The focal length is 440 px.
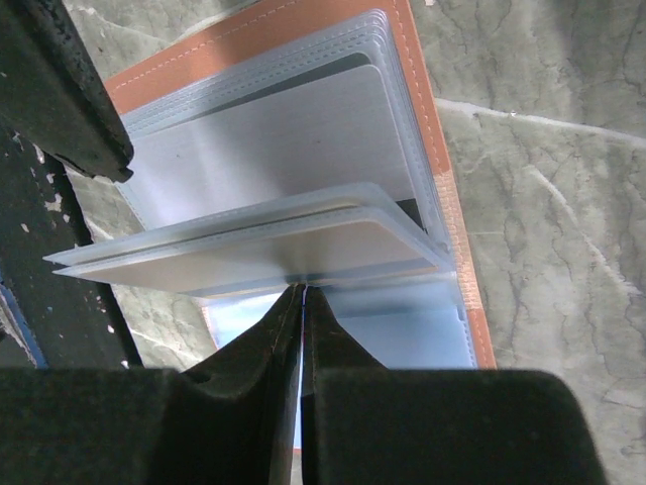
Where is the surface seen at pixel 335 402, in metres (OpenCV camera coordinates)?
(0.001, 0.012, 0.032)

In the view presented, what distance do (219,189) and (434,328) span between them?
83mm

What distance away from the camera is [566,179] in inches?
4.52

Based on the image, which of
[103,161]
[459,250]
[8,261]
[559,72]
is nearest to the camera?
[103,161]

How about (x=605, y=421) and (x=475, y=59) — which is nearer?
(x=475, y=59)

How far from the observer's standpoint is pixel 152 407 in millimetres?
31

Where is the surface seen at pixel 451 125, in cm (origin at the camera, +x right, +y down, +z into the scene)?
(3.5, -3.2, 11.9)

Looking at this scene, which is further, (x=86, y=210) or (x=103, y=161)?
(x=86, y=210)

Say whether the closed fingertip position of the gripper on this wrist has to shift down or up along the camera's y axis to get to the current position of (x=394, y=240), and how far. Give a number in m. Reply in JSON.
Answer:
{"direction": "up", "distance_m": 0.018}

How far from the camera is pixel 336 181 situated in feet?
0.417

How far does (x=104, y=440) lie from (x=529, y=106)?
11.6cm

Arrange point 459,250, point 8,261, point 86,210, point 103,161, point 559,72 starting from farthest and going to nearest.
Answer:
point 8,261 → point 86,210 → point 459,250 → point 559,72 → point 103,161

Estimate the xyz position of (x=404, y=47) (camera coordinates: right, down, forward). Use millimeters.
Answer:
(21, -51, 113)

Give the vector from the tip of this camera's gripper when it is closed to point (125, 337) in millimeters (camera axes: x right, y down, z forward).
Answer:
(-86, 27, 55)

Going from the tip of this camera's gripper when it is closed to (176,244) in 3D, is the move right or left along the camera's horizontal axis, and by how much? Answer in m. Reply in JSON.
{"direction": "left", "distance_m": 0.028}

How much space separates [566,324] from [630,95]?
6.5 cm

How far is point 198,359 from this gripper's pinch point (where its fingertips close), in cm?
7.2

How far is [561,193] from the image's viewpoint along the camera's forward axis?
0.383 ft

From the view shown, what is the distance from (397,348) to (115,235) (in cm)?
12.1

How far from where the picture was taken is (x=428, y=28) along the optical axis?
112 mm

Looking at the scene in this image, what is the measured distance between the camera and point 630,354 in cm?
12.7

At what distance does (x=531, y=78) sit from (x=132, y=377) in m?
0.113

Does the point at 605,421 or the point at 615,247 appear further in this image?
the point at 605,421

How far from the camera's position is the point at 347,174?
0.126m

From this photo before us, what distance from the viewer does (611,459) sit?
0.143 metres

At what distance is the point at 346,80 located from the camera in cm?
11.6

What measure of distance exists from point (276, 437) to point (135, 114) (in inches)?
4.85
